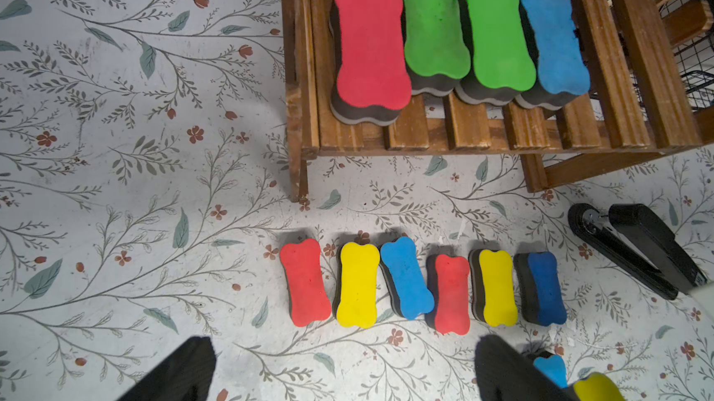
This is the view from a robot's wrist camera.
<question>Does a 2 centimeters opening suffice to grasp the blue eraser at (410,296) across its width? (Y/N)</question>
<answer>N</answer>
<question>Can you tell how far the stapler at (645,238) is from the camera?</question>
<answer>29.1 centimeters</answer>
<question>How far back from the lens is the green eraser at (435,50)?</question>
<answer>14.8 centimeters</answer>
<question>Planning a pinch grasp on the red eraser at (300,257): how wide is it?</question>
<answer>3.1 centimeters</answer>
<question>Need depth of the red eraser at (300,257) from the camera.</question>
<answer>25.5 centimeters</answer>
